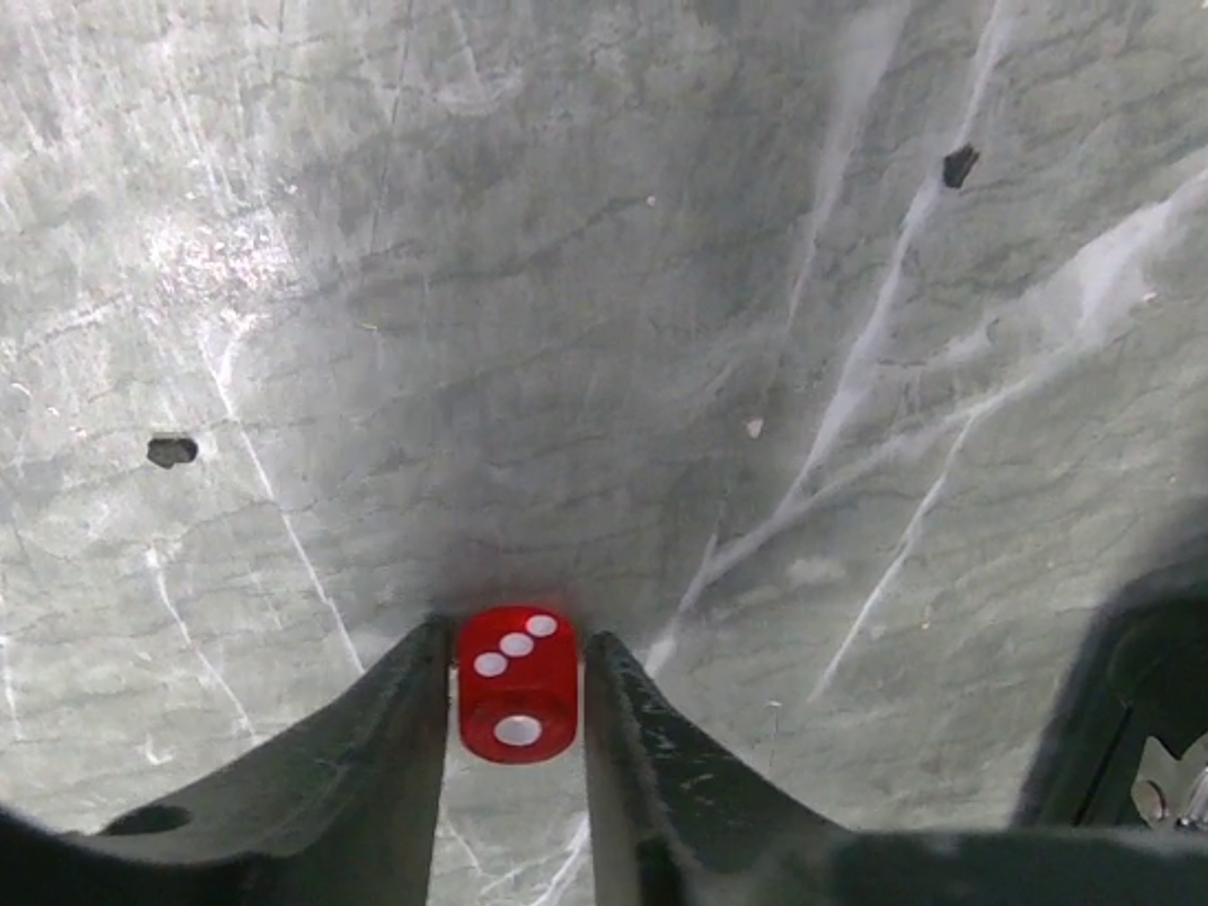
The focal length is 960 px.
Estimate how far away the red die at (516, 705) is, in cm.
15.4
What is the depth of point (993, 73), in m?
0.102
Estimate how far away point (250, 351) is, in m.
0.118
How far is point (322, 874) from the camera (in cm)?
7.0
